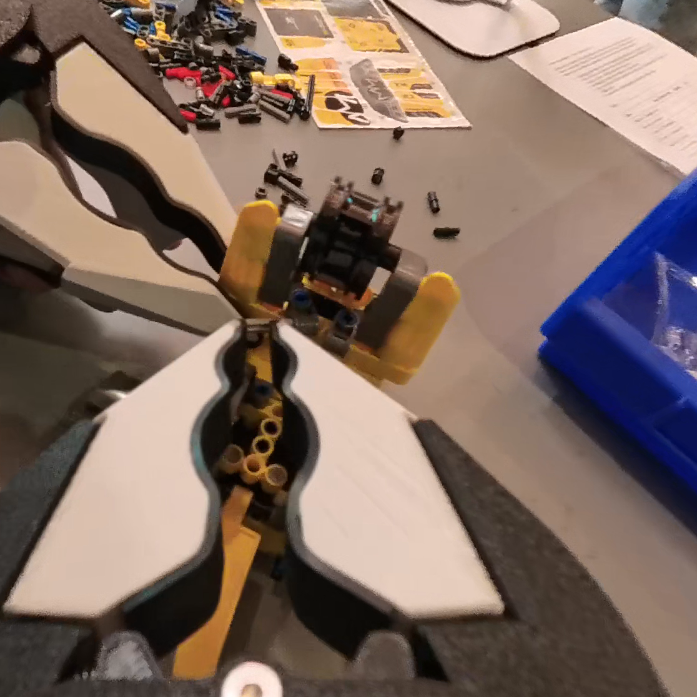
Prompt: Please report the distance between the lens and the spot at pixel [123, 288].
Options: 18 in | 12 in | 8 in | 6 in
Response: 6 in

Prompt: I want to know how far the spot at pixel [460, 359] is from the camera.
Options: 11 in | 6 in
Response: 11 in

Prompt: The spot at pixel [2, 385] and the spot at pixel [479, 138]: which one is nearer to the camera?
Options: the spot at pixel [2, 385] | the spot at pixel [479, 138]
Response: the spot at pixel [2, 385]

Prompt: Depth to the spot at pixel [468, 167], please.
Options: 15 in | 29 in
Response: 15 in

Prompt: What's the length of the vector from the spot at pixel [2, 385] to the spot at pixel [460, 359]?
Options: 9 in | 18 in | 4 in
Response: 9 in

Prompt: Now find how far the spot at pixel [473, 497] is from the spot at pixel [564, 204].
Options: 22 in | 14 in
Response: 14 in

